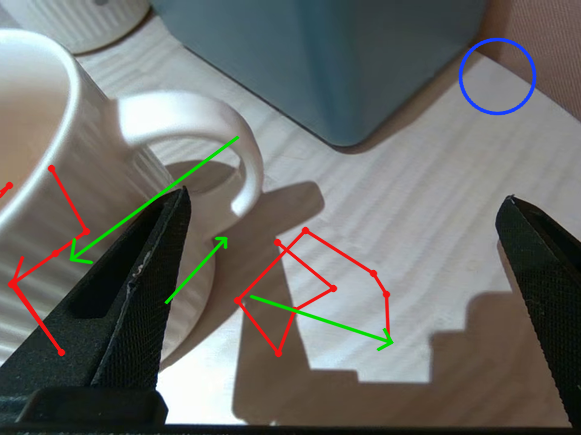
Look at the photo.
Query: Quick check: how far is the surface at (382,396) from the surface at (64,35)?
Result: 0.288 m
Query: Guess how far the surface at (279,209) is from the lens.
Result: 0.183 m
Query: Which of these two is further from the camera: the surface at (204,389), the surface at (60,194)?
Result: The surface at (204,389)
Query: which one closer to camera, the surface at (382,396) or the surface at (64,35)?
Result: The surface at (382,396)
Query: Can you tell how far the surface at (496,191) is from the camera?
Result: 0.164 m
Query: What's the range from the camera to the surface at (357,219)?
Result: 0.172 m
